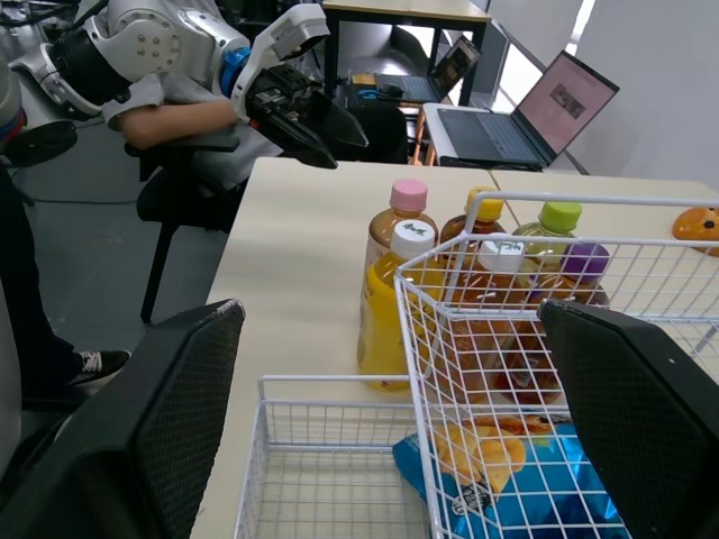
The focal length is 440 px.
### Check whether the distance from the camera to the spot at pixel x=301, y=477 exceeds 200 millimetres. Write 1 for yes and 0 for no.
1

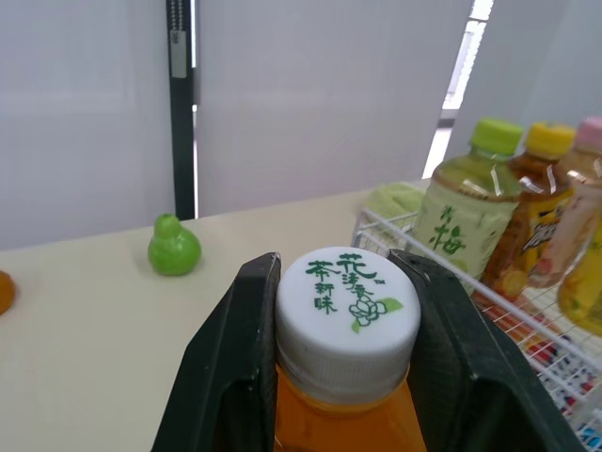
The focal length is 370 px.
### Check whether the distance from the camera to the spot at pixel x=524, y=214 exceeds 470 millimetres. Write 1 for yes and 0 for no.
0

